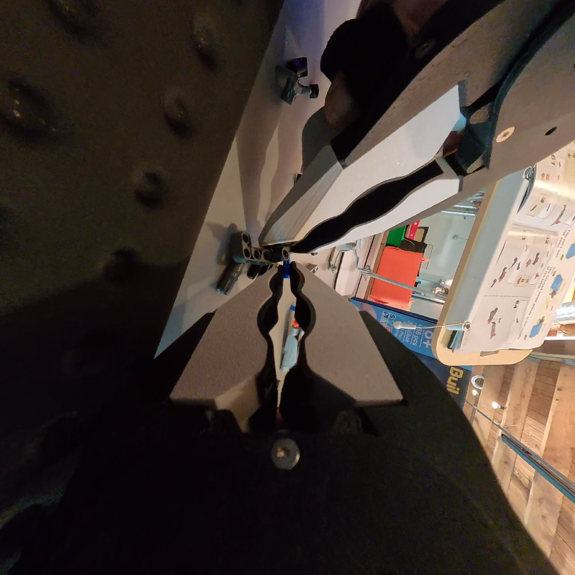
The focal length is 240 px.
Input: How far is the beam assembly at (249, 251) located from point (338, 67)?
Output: Just about 87 millimeters.
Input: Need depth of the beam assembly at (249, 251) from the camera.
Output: Around 130 millimeters.
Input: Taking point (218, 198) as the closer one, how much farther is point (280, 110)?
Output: Around 23 millimeters, I think.
